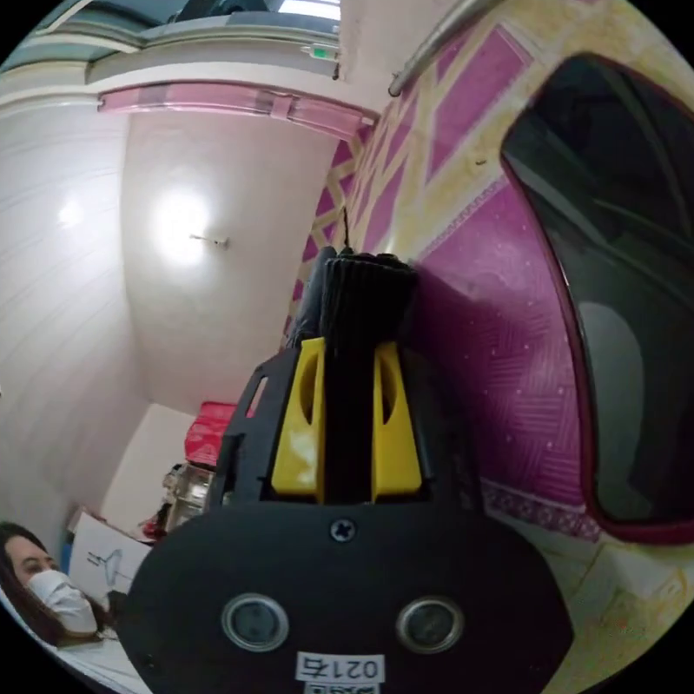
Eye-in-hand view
[INFO] the spot at pixel (168, 313) distance from lens (centimeters): 237
[INFO] the spot at pixel (247, 255) distance from lens (centimeters): 201
[INFO] the spot at pixel (208, 262) distance from lens (centimeters): 204
[INFO] the spot at pixel (521, 209) distance from lens (centimeters): 12
